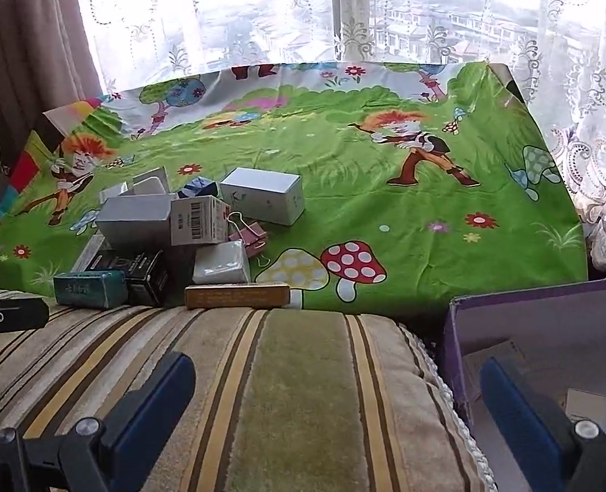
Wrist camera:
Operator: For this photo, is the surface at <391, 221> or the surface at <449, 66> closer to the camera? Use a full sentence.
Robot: Of the surface at <391, 221> and the surface at <449, 66>, the shallower in depth is the surface at <391, 221>.
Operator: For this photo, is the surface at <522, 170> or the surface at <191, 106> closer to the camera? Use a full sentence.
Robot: Of the surface at <522, 170> and the surface at <191, 106>, the shallower in depth is the surface at <522, 170>.
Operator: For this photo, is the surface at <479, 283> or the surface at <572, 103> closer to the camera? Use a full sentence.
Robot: Of the surface at <479, 283> and the surface at <572, 103>, the shallower in depth is the surface at <479, 283>.
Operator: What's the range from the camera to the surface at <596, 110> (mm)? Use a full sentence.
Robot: The surface at <596, 110> lies at roughly 621 mm from the camera.
